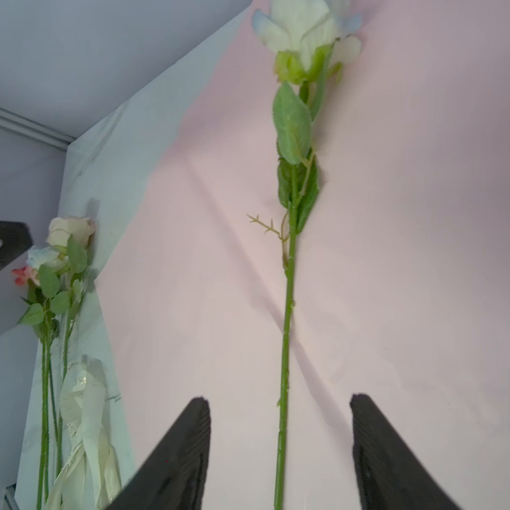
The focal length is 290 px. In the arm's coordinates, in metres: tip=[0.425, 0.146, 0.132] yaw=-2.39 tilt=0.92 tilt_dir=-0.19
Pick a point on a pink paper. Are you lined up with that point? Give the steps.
Pink paper: at (492, 280)
Spot straight below the gripper: (382, 366)
Error right in the picture ≈ 0.063 m
Error up in the picture ≈ 0.045 m
Picture right, in the arm's axes = (cos(yaw), sin(yaw)) = (cos(-2.39), sin(-2.39)) = (-0.731, -0.683)
Picture up, in the arm's axes = (-sin(yaw), cos(yaw)) = (0.683, -0.731)
Move = error right * picture right + error up * picture up = 0.063 * (-0.731, -0.683) + 0.045 * (0.683, -0.731) = (-0.015, -0.076) m
Target = tip + move = (0.425, 0.146) + (-0.015, -0.076) = (0.410, 0.070) m
Distance to move = sqrt((-0.015)^2 + (-0.076)^2) = 0.077 m
Lined up (within 0.02 m)? 0.077 >= 0.02, so no
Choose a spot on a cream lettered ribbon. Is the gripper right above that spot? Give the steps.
Cream lettered ribbon: at (81, 400)
Spot straight below the gripper: (382, 366)
Error right in the picture ≈ -0.419 m
Error up in the picture ≈ -0.074 m
Picture right, in the arm's axes = (cos(yaw), sin(yaw)) = (cos(-2.39), sin(-2.39)) = (-0.731, -0.683)
Picture up, in the arm's axes = (-sin(yaw), cos(yaw)) = (0.683, -0.731)
Move = error right * picture right + error up * picture up = -0.419 * (-0.731, -0.683) + (-0.074) * (0.683, -0.731) = (0.256, 0.340) m
Target = tip + move = (0.425, 0.146) + (0.256, 0.340) = (0.681, 0.486) m
Distance to move = sqrt(0.256^2 + 0.340^2) = 0.426 m
Lined up (within 0.02 m)? 0.426 >= 0.02, so no
